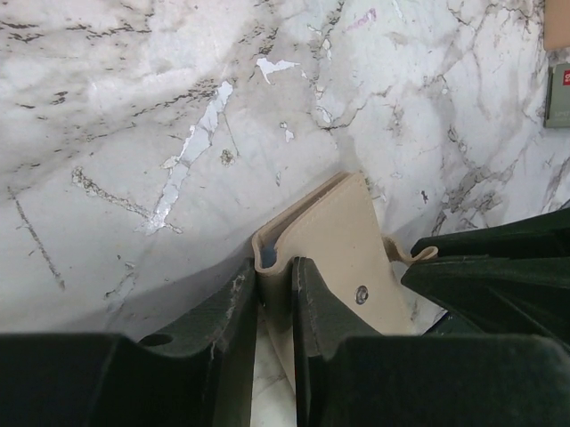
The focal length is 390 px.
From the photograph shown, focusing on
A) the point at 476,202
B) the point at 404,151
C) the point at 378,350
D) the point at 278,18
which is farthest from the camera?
the point at 476,202

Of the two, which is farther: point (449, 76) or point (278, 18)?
point (449, 76)

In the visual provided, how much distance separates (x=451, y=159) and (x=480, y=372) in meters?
0.239

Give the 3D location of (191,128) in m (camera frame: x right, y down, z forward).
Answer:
(-0.032, -0.029, 0.132)

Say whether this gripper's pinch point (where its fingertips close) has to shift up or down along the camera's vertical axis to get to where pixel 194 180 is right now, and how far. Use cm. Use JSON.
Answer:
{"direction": "up", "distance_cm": 3.2}

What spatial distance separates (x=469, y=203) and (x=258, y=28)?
0.654ft

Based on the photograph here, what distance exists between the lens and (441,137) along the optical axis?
235 millimetres

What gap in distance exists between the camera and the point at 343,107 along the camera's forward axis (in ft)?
0.580

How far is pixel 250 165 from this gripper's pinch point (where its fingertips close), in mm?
40

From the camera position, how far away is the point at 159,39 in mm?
122

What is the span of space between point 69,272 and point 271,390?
10.2 centimetres

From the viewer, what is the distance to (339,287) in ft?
0.550

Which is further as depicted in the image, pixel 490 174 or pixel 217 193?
pixel 490 174

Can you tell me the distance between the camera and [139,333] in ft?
0.425

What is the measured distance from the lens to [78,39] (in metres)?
0.108

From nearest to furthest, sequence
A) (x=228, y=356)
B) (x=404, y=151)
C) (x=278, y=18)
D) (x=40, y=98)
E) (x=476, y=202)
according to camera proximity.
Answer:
1. (x=228, y=356)
2. (x=40, y=98)
3. (x=278, y=18)
4. (x=404, y=151)
5. (x=476, y=202)

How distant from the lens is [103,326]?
122 millimetres

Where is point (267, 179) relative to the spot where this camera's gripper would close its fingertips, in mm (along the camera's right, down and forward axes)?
(-4, -34, 6)

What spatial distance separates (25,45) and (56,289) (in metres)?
0.066

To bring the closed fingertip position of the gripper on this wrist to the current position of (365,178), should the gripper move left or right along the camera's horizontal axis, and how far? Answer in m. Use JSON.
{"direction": "right", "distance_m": 0.043}

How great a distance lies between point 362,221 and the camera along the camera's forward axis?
0.177 meters

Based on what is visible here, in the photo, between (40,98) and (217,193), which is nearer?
(40,98)

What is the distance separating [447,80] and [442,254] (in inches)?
4.42

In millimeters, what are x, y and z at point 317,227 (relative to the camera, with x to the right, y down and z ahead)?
(14, 6, 159)

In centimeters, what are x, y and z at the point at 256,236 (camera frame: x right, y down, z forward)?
(-1.1, 0.9, 15.3)

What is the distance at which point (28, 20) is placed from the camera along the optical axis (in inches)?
3.95

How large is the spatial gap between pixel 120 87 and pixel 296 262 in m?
0.079
